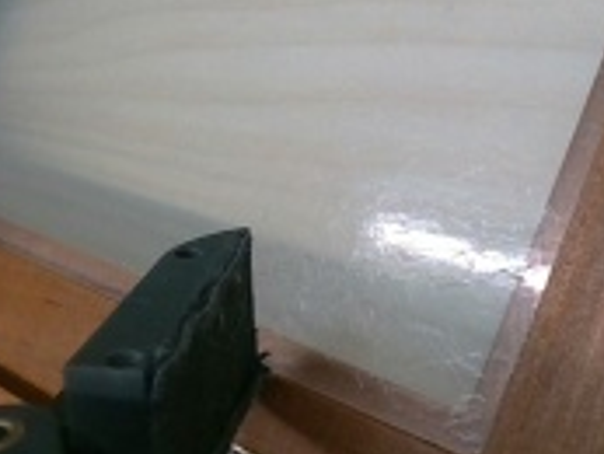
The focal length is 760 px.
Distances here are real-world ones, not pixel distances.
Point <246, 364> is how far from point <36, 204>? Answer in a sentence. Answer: From point <36, 204> to point <246, 364> it is 15.5 centimetres.
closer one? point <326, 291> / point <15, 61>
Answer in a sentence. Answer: In this photo, of point <326, 291> and point <15, 61>, the one closer to the camera is point <326, 291>.
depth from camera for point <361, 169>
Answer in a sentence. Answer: Point <361, 169> appears at a camera distance of 16.5 centimetres.
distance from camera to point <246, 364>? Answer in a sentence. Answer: The camera sees point <246, 364> at a depth of 9.2 centimetres.
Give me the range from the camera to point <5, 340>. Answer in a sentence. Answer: The range from the camera to point <5, 340> is 14.0 centimetres.
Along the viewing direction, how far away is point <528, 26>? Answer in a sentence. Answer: The picture puts point <528, 26> at a depth of 14.9 centimetres.
